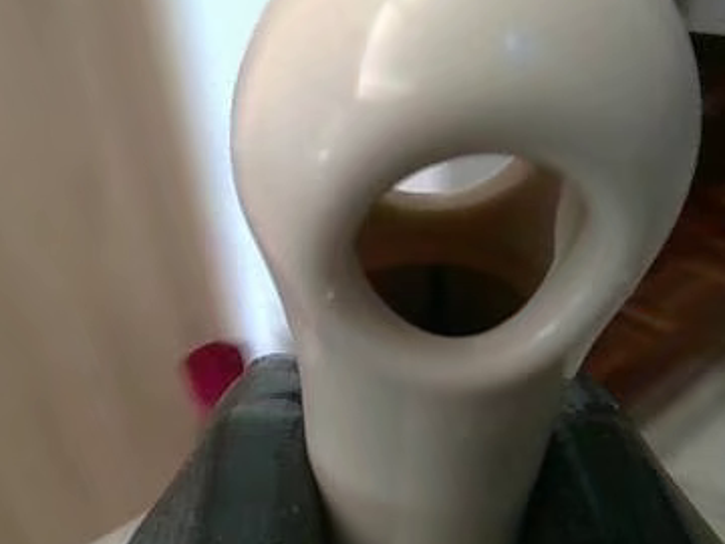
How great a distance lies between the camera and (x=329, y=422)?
6.4 centimetres

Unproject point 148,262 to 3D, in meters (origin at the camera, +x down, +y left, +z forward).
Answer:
(-0.010, 0.267, 1.018)

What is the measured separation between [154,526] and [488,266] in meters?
0.04

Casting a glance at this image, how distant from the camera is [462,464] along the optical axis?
0.205 ft

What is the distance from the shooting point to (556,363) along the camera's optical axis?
6.0cm

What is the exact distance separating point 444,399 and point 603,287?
0.56 inches

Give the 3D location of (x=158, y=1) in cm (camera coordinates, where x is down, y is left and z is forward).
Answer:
(-29.4, 22.3, 91.4)

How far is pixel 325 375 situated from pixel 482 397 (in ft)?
0.04

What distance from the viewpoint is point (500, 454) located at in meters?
0.06

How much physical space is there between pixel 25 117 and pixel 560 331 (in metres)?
0.91

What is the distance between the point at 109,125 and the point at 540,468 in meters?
0.92

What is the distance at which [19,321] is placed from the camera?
929 mm

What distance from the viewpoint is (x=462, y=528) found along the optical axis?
67mm

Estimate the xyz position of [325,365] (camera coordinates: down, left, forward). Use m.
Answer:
(0.007, 0.003, 0.061)

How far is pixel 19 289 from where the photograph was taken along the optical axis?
36.09 inches

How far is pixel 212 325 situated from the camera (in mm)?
1125

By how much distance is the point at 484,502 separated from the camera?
66 millimetres

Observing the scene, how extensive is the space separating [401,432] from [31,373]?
99.0 cm
